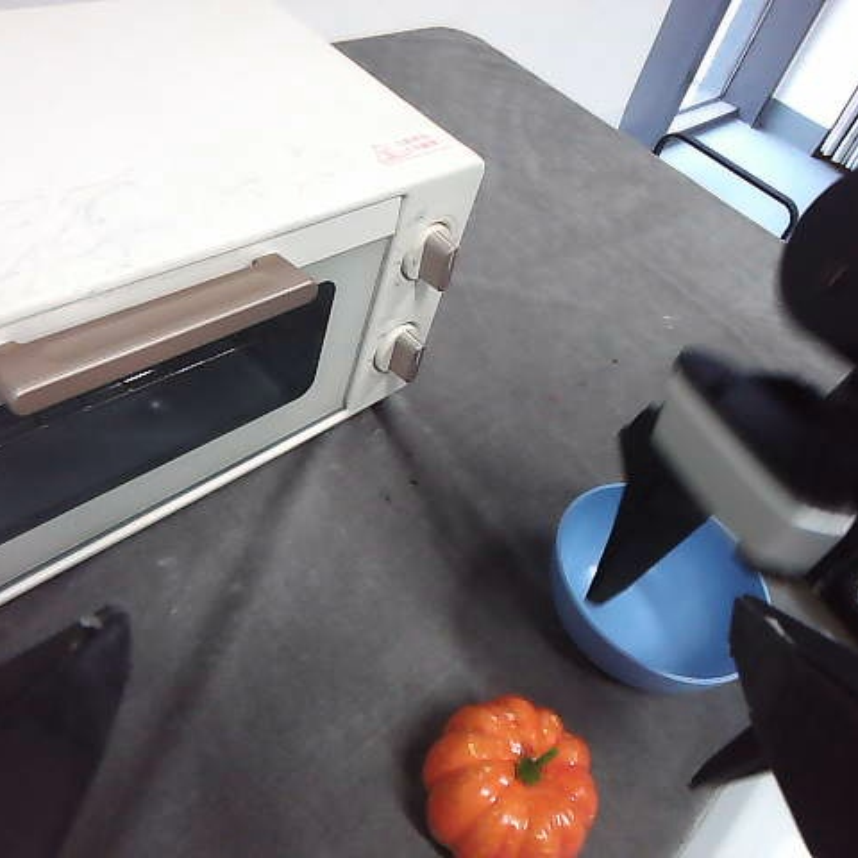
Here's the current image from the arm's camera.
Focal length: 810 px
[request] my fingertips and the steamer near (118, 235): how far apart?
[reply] 25.8 centimetres
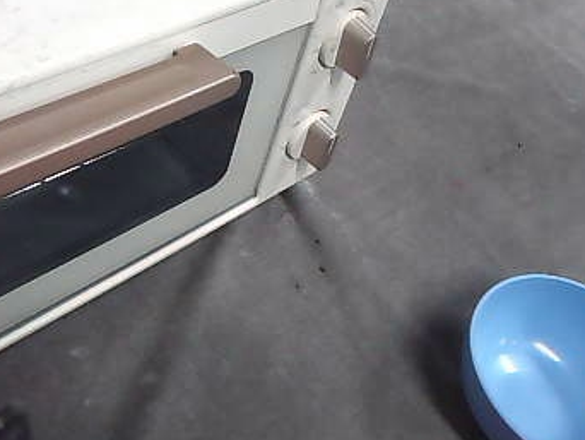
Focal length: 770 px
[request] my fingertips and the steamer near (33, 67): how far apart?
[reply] 20.7 centimetres
